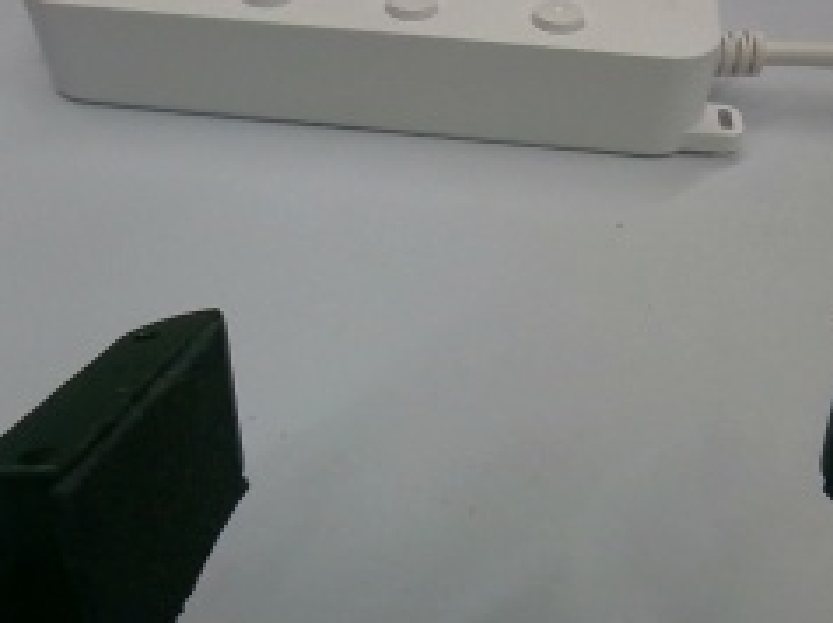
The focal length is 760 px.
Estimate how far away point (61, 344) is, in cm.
17.1
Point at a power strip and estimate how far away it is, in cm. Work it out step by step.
Location: (386, 57)
Edge pixels: (47, 61), (712, 61)
Span in pixels = 712 - 47 = 665 px
Actual span: about 19.1 cm
Depth = focal length * actual span / span in pixels = 760 * 19.1 / 665 = 21.8 cm
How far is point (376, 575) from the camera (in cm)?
13.8
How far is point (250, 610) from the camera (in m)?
0.133
